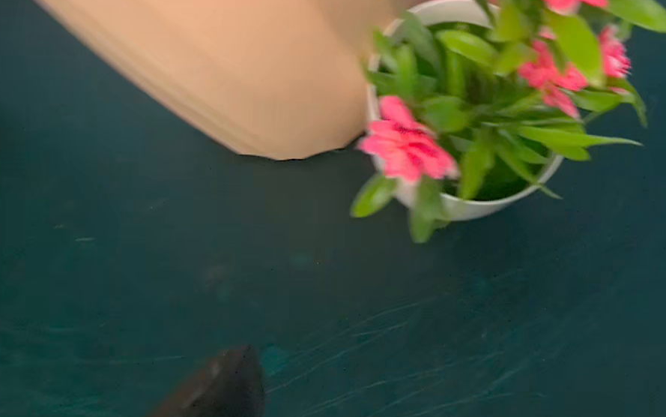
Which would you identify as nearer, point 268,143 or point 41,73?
point 268,143

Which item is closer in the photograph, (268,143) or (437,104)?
(437,104)

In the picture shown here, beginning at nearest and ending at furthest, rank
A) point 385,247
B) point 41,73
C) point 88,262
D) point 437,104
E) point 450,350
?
point 437,104
point 450,350
point 385,247
point 88,262
point 41,73

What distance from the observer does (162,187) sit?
1.113 feet

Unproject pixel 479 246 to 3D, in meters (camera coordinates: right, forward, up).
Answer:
(0.084, 0.288, -0.021)

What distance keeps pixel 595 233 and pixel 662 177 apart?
0.199 feet

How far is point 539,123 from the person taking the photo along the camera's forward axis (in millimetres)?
176

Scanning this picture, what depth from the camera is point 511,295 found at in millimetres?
274

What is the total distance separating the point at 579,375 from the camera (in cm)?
25.3

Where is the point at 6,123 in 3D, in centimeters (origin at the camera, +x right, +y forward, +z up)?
(-19.1, 37.6, 5.4)

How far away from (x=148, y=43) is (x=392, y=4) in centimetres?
9.7

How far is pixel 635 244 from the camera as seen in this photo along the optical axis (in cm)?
26.8

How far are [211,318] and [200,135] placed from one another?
0.355 feet

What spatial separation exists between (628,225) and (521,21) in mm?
191

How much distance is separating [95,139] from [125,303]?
104mm

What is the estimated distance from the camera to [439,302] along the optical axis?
0.923 ft

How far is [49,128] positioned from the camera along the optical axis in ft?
1.214

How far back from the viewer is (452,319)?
277mm

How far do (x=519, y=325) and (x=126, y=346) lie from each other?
19.7 centimetres

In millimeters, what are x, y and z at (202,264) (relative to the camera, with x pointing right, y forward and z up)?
(-64, 316, -25)

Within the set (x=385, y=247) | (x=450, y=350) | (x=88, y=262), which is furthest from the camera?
(x=88, y=262)

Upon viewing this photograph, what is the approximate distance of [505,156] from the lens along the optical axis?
181 millimetres
